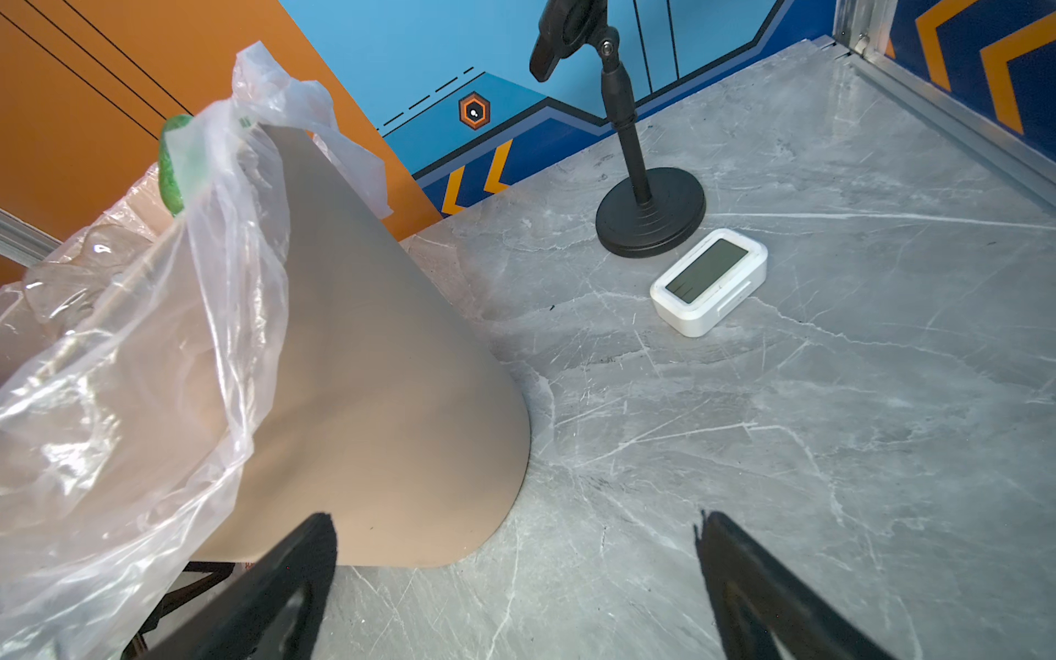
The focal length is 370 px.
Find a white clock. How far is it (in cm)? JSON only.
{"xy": [708, 279], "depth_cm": 30.9}
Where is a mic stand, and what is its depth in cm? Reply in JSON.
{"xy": [647, 218], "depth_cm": 38.8}
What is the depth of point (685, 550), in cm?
24.9
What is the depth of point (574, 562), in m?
0.275
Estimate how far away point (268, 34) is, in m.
0.437
